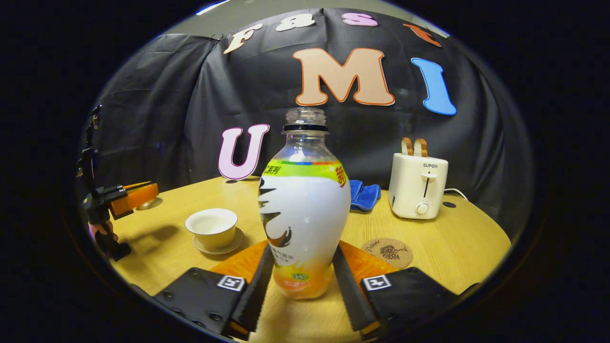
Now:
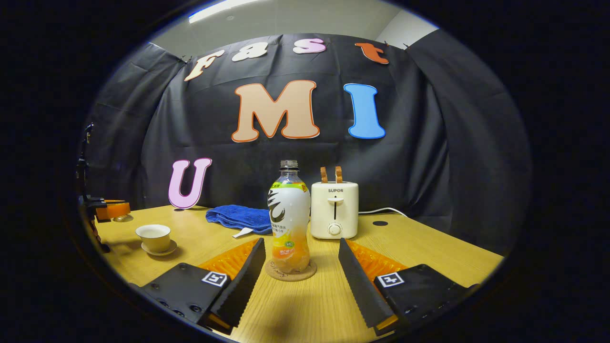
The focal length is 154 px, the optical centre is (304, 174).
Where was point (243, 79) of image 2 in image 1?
[297, 45]
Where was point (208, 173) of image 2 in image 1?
[265, 140]
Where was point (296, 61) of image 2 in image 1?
[352, 31]
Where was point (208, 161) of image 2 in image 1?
[266, 127]
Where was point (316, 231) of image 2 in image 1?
[402, 209]
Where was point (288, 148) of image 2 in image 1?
[360, 114]
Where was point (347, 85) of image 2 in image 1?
[413, 59]
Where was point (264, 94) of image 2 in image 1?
[328, 58]
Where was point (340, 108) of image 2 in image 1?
[412, 80]
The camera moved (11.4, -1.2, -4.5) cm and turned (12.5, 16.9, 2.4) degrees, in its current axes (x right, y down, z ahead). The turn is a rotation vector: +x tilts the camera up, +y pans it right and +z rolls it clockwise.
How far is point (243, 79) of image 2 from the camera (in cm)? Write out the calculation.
Match in image 1: (297, 45)
Lens distortion: too large to triangulate
Depth by eye ≈ 61.3 cm
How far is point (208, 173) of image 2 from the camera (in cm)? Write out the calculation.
Match in image 1: (265, 140)
Lens distortion: too large to triangulate
Depth by eye ≈ 69.2 cm
